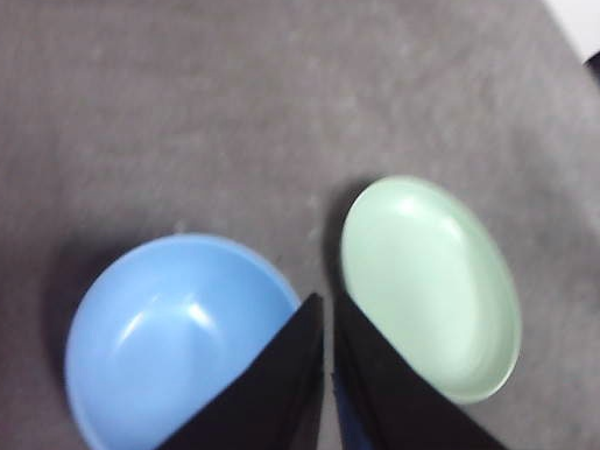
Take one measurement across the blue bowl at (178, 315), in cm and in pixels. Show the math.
Actual size ≈ 13.3 cm
Opposite edges: (72, 409), (253, 252)
Size in the image = √((253 − 72)² + (409 − 252)²) = 240 px
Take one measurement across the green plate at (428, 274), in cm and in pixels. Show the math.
Actual size ≈ 20.0 cm
Opposite edges: (360, 195), (511, 371)
Size in the image = √((511 − 360)² + (371 − 195)²) = 232 px
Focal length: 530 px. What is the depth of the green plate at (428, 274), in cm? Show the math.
Depth = focal length × actual size ÷ size in the image = 530 × 20.0 ÷ 232 = 45.7 cm
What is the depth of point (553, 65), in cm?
95.4
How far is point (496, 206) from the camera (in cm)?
62.5
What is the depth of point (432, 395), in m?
0.079
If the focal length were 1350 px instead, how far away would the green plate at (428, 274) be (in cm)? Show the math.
Depth = focal length × actual size ÷ size in the image = 1350 × 20.0 ÷ 232 = 116.4 cm
